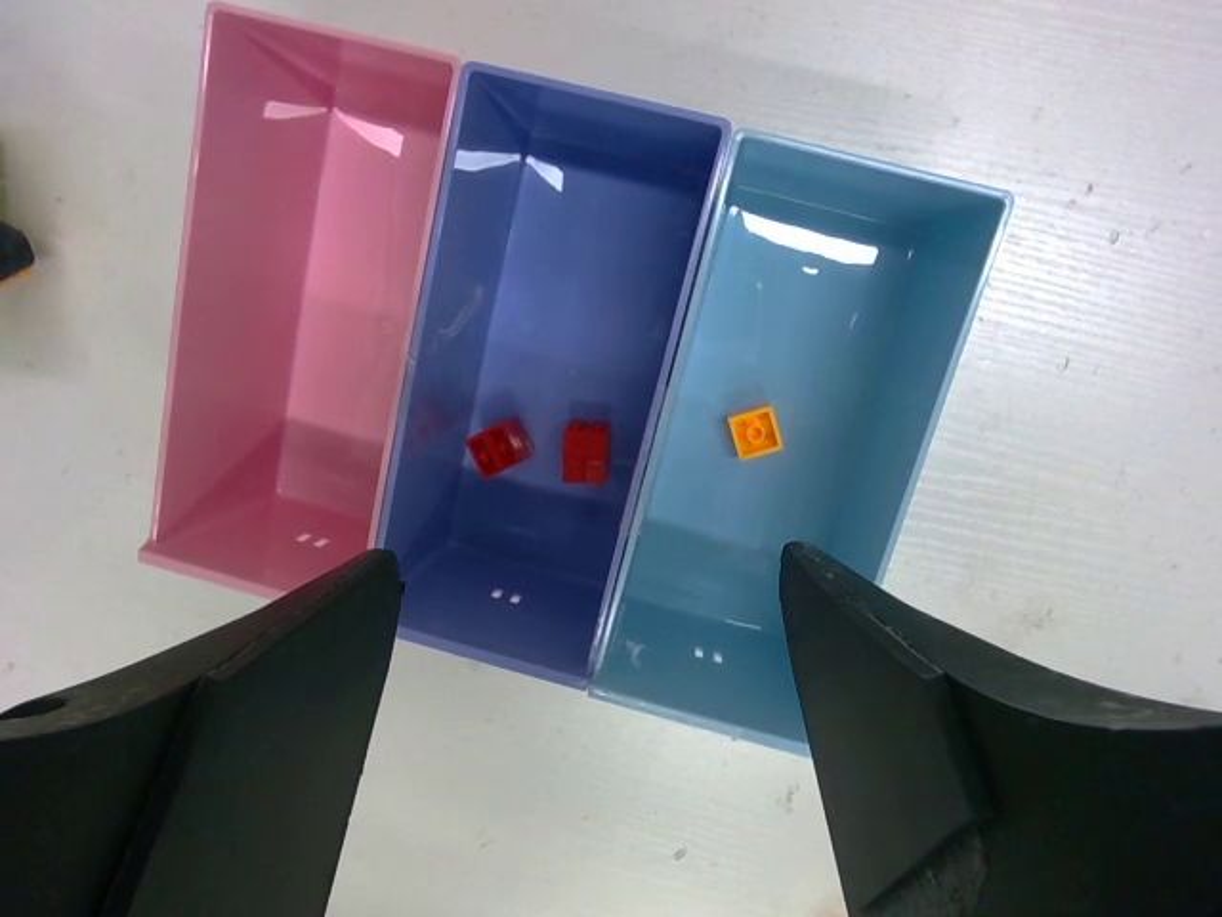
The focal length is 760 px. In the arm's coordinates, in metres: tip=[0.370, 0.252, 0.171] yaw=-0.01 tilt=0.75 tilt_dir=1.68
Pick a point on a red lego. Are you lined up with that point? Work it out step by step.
Red lego: pixel (587, 438)
Where the gripper would land if lowered vertically: (623, 499)
Offset right in the picture ≈ -0.018 m
Offset up in the picture ≈ 0.013 m
Picture right, in the arm's axes = (cos(yaw), sin(yaw)) = (cos(-0.01), sin(-0.01)) = (1.000, -0.010)
Picture up, in the arm's axes = (-sin(yaw), cos(yaw)) = (0.010, 1.000)
Move = offset right × picture right + offset up × picture up = -0.018 × (1.000, -0.010) + 0.013 × (0.010, 1.000) = (-0.018, 0.013) m
Goal = tip + move = (0.370, 0.252) + (-0.018, 0.013) = (0.352, 0.265) m
Length of the move = √((-0.018)² + 0.013²) = 0.022 m
Lined up (within 0.02 m)? 0.022 ≥ 0.02, so no
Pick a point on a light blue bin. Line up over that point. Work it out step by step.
Light blue bin: pixel (846, 262)
Where the gripper would land if lowered vertically: (623, 499)
Offset right in the picture ≈ 0.072 m
Offset up in the picture ≈ 0.074 m
Picture right, in the arm's axes = (cos(yaw), sin(yaw)) = (cos(-0.01), sin(-0.01)) = (1.000, -0.010)
Picture up, in the arm's axes = (-sin(yaw), cos(yaw)) = (0.010, 1.000)
Move = offset right × picture right + offset up × picture up = 0.072 × (1.000, -0.010) + 0.074 × (0.010, 1.000) = (0.073, 0.073) m
Goal = tip + move = (0.370, 0.252) + (0.073, 0.073) = (0.443, 0.325) m
Length of the move = √(0.073² + 0.073²) = 0.103 m
Lined up before the move (within 0.02 m)? 0.103 ≥ 0.02, so no
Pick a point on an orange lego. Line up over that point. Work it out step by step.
Orange lego: pixel (753, 428)
Where the gripper would land if lowered vertically: (623, 499)
Offset right in the picture ≈ 0.041 m
Offset up in the picture ≈ 0.015 m
Picture right, in the arm's axes = (cos(yaw), sin(yaw)) = (cos(-0.01), sin(-0.01)) = (1.000, -0.010)
Picture up, in the arm's axes = (-sin(yaw), cos(yaw)) = (0.010, 1.000)
Move = offset right × picture right + offset up × picture up = 0.041 × (1.000, -0.010) + 0.015 × (0.010, 1.000) = (0.041, 0.015) m
Goal = tip + move = (0.370, 0.252) + (0.041, 0.015) = (0.411, 0.267) m
Length of the move = √(0.041² + 0.015²) = 0.044 m
Lined up before the move (within 0.02 m)? 0.044 ≥ 0.02, so no
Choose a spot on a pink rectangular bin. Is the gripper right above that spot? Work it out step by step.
Pink rectangular bin: pixel (319, 123)
Where the gripper would land if lowered vertically: (623, 499)
Offset right in the picture ≈ -0.113 m
Offset up in the picture ≈ 0.125 m
Picture right, in the arm's axes = (cos(yaw), sin(yaw)) = (cos(-0.01), sin(-0.01)) = (1.000, -0.010)
Picture up, in the arm's axes = (-sin(yaw), cos(yaw)) = (0.010, 1.000)
Move = offset right × picture right + offset up × picture up = -0.113 × (1.000, -0.010) + 0.125 × (0.010, 1.000) = (-0.112, 0.126) m
Goal = tip + move = (0.370, 0.252) + (-0.112, 0.126) = (0.258, 0.378) m
Length of the move = √((-0.112)² + 0.126²) = 0.169 m
Lined up (within 0.02 m)? 0.169 ≥ 0.02, so no
